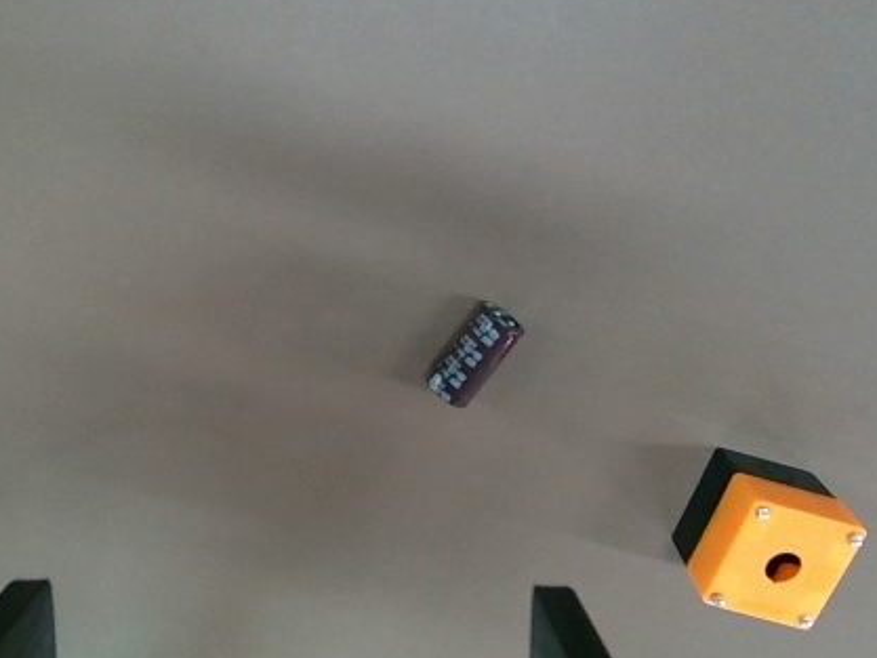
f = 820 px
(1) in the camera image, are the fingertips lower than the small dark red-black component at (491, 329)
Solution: Yes.
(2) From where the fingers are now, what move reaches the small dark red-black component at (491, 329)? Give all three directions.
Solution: 9.4 cm to the right, 1.2 cm up and 31.8 cm forward from the fingertips.
